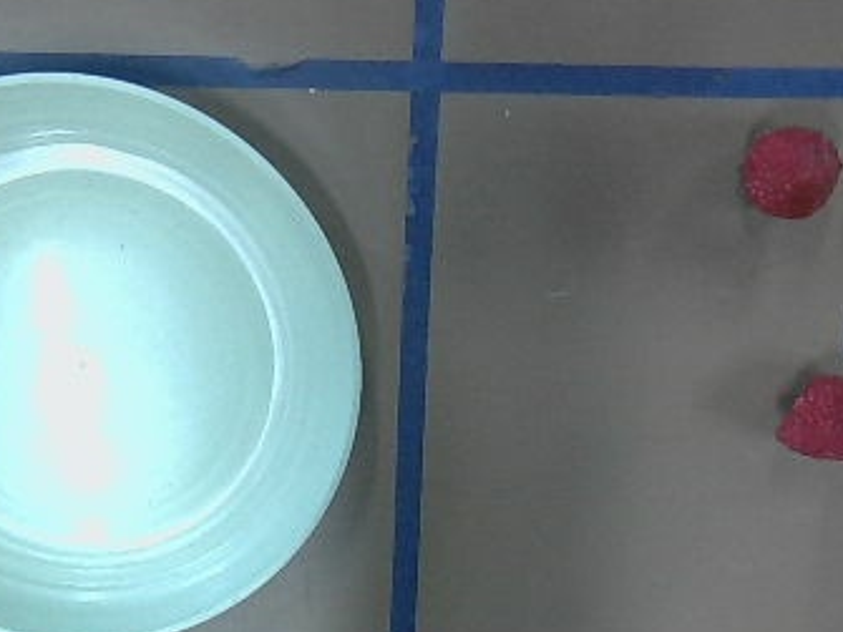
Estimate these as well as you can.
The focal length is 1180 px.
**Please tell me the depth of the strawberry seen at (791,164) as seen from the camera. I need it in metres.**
Approximately 0.382 m.

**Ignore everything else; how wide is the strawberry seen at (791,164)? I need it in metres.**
My estimate is 0.030 m.

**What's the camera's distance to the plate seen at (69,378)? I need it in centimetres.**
41.5 cm.

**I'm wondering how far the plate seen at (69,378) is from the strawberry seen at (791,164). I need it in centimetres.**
Estimated: 25.4 cm.

